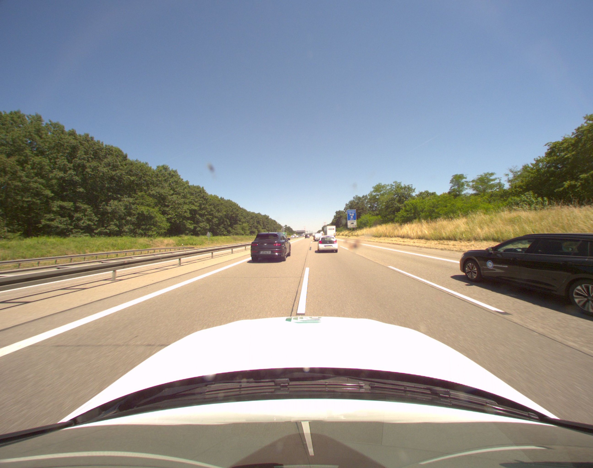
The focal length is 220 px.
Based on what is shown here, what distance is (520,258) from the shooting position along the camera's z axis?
5.16m

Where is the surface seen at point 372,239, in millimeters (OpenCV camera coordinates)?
(13957, 1261, 43371)

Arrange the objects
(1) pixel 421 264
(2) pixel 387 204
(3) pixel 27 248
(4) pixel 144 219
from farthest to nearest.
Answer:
(2) pixel 387 204
(4) pixel 144 219
(3) pixel 27 248
(1) pixel 421 264

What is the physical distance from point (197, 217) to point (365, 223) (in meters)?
54.9

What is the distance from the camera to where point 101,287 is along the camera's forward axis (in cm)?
690

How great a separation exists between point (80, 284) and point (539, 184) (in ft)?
108

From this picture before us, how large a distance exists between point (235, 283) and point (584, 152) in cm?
2725

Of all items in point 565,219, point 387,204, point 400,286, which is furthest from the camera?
point 387,204

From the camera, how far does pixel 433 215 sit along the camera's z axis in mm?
36625

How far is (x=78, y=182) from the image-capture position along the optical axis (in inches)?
1439

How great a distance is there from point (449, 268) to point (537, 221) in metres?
10.9

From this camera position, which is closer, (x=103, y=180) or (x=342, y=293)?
(x=342, y=293)

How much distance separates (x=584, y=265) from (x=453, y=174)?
41.7 meters

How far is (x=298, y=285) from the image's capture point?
660 cm

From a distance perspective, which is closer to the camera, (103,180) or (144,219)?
(103,180)

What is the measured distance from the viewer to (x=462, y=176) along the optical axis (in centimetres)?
3719

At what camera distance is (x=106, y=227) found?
160ft

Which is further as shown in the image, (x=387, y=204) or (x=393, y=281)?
(x=387, y=204)

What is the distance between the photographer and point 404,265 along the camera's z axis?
9809 mm

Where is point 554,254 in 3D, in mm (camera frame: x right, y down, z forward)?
(5164, 438, 4510)

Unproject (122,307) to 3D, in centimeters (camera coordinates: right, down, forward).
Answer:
(-394, 163, 490)

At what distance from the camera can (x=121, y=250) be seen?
32.4 meters

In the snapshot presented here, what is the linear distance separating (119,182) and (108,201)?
700cm
